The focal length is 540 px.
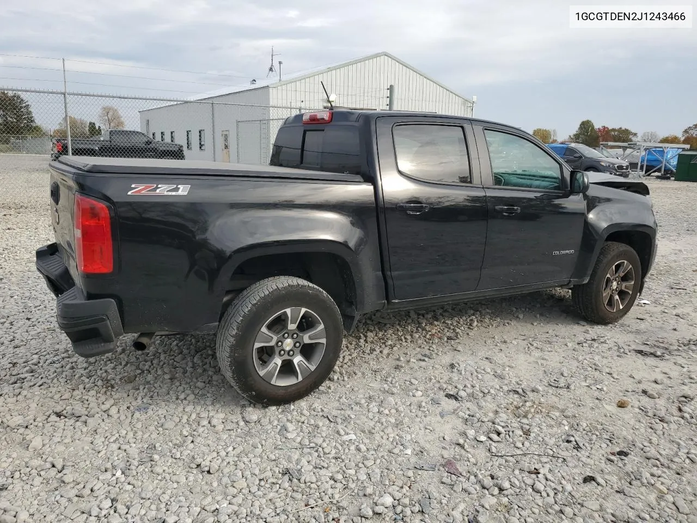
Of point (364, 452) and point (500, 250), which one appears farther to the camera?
point (500, 250)

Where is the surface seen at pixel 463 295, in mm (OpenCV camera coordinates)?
(863, 255, 4051)

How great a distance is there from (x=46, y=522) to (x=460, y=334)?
10.7 feet

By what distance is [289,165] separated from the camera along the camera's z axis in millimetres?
4539

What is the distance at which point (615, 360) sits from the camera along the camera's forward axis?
4102mm

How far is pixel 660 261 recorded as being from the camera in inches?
300

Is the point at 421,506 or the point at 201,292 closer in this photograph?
the point at 421,506

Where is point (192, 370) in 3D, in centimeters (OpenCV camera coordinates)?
(-110, 77, 381)

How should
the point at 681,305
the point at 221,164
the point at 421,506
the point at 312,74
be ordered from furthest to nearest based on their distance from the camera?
the point at 312,74 → the point at 681,305 → the point at 221,164 → the point at 421,506

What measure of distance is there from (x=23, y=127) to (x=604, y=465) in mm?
14407

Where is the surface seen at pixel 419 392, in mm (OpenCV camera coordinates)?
(465, 863, 3561)

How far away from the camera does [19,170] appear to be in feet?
53.2

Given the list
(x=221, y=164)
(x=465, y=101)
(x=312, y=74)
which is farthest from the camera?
(x=465, y=101)

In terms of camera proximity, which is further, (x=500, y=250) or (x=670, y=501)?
(x=500, y=250)

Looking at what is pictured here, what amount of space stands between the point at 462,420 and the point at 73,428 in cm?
225

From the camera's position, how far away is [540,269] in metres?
4.38

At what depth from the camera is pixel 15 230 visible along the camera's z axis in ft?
27.9

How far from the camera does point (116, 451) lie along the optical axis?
2.87 metres

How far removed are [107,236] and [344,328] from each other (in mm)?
1652

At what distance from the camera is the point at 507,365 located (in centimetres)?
400

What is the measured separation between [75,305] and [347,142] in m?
2.01

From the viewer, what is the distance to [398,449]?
9.59 feet

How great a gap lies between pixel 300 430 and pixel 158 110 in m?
33.7
